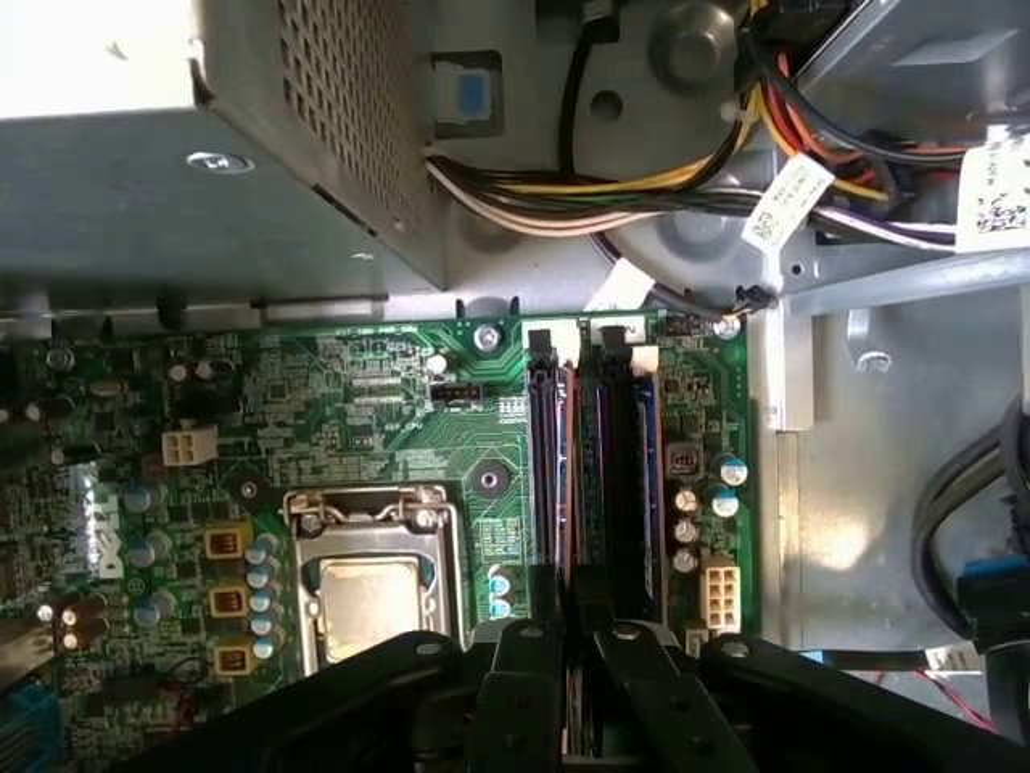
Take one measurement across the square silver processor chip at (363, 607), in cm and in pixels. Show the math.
True span ≈ 3.1 cm
Opposite edges: (320, 610), (420, 605)
Apparent span = √((420 - 320)² + (610 - 605)²) = 100 px
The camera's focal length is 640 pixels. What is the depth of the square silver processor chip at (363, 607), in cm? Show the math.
Distance = focal length × true span / apparent span = 640 × 3.1 / 100 = 19.8 cm
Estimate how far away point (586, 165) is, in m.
0.199
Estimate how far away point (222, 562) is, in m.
0.197
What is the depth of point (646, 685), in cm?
9.7
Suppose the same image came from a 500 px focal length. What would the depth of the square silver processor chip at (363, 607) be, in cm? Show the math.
Distance = focal length × true span / apparent span = 500 × 3.1 / 100 = 15.5 cm
